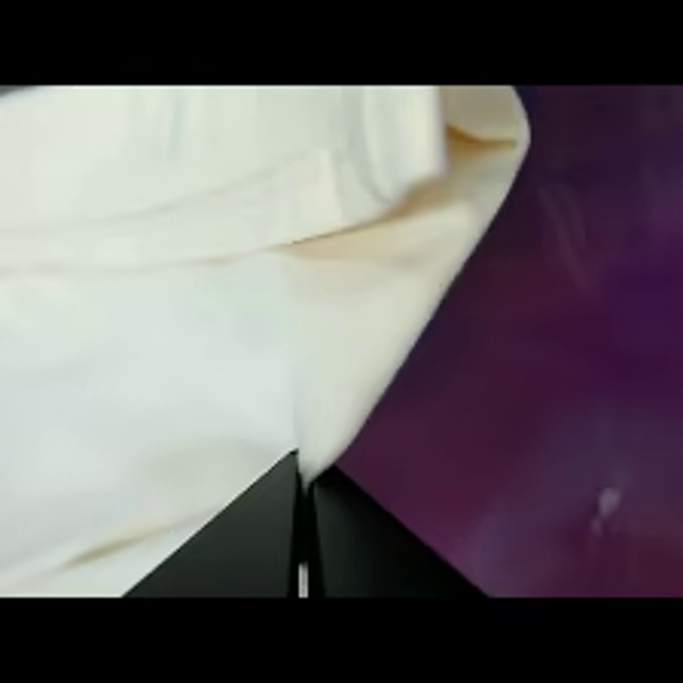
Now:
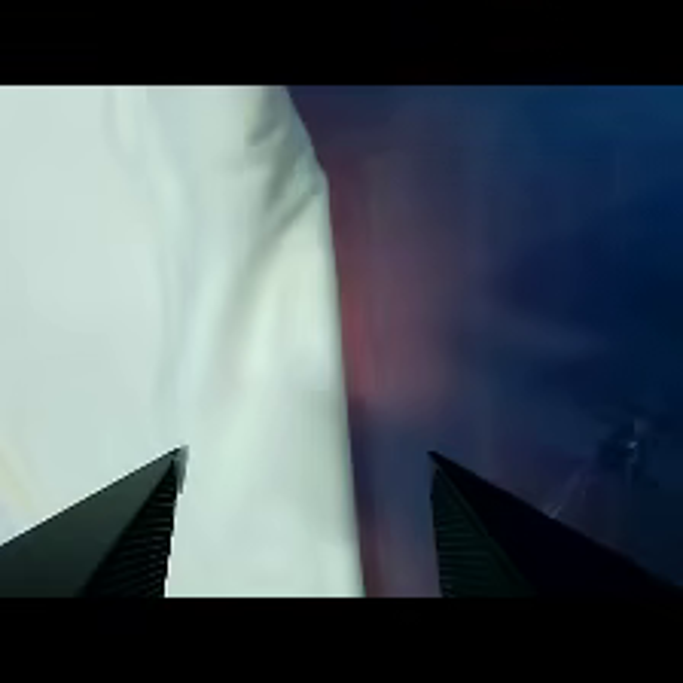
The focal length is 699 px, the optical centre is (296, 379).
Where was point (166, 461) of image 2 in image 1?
on the gripper
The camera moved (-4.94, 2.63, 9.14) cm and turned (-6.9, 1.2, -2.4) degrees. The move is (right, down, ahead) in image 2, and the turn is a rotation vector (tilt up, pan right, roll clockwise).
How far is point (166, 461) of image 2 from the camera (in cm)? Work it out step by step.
Match in image 1: it moves with the camera, so can't triangulate
Depth: about 15.6 cm
